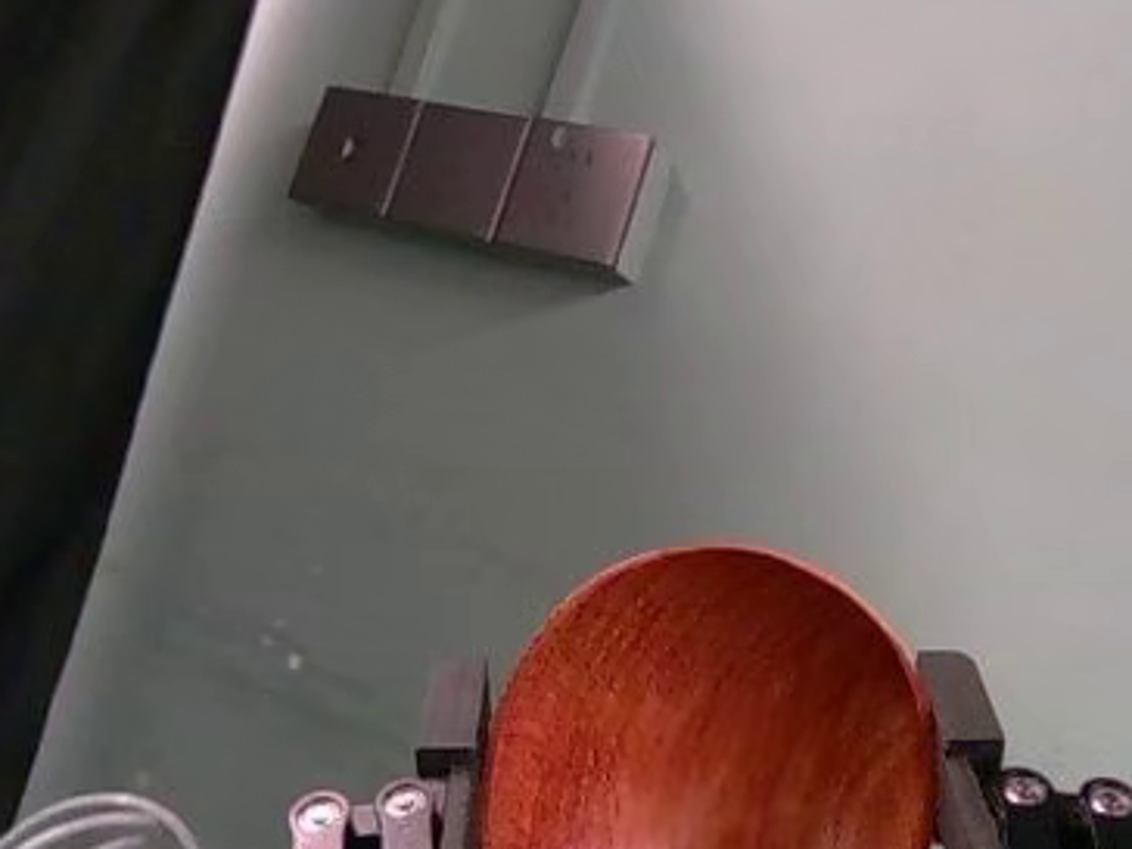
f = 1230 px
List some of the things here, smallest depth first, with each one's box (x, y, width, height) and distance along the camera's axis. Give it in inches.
1. dark brown block: [494, 118, 168, 162], 30.0 in
2. dark brown block: [389, 103, 140, 140], 31.6 in
3. dark brown block: [289, 87, 131, 131], 33.2 in

